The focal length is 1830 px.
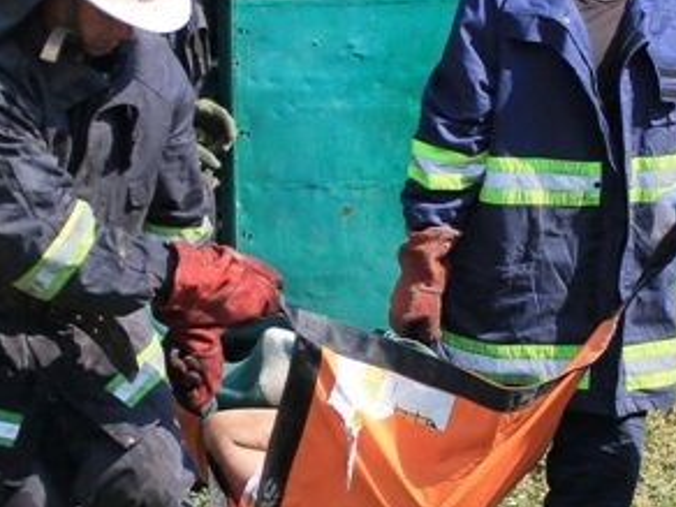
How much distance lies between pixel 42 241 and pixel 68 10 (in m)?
0.44

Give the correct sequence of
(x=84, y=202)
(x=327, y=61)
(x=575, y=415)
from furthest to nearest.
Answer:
1. (x=327, y=61)
2. (x=575, y=415)
3. (x=84, y=202)

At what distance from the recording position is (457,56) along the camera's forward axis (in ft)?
13.3

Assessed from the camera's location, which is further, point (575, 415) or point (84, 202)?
point (575, 415)

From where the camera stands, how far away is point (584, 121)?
4.06 meters

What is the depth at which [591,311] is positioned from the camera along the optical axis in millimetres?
4130

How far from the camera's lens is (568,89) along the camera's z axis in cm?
405

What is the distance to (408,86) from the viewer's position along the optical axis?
5.42 m

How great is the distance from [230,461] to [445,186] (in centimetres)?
85

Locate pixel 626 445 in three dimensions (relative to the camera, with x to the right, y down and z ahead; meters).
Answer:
(0.67, 0.44, 4.23)

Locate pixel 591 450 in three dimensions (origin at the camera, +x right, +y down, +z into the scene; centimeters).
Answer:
(59, 45, 423)

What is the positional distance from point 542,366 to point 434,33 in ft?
5.22

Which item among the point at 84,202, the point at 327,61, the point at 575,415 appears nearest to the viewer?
the point at 84,202

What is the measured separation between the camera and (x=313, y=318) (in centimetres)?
390

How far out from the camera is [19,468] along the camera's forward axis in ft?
12.1

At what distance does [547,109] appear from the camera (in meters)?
4.06

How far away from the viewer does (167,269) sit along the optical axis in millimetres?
3731

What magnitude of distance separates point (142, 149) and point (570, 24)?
39.3 inches

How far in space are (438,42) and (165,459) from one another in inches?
81.1

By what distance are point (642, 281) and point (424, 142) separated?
575 millimetres

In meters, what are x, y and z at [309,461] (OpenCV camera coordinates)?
(-0.06, 0.44, 3.85)

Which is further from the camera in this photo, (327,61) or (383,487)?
(327,61)
